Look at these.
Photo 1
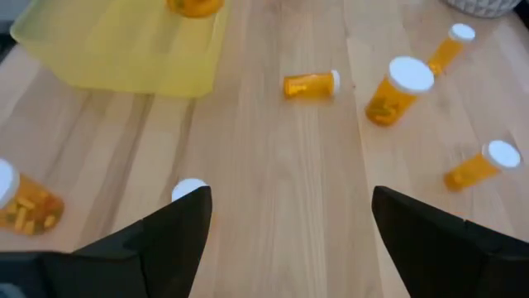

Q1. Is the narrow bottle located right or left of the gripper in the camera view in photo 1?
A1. right

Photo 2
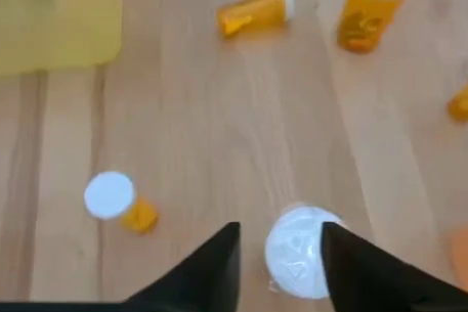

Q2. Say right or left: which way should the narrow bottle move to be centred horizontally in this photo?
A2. right

